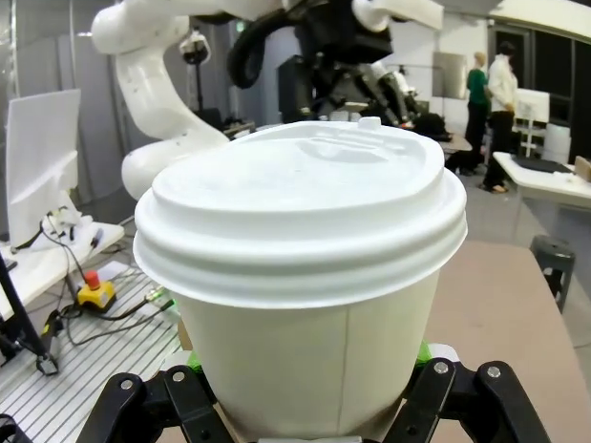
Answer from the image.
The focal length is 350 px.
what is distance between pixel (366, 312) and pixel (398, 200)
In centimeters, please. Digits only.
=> 2.3
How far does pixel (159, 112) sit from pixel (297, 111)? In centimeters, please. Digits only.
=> 45.8
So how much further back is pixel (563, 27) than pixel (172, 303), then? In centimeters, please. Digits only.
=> 317.3
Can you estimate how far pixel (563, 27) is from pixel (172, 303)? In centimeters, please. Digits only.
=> 677.0
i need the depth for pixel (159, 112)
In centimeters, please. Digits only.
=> 63.3
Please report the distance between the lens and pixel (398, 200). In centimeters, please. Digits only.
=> 6.2
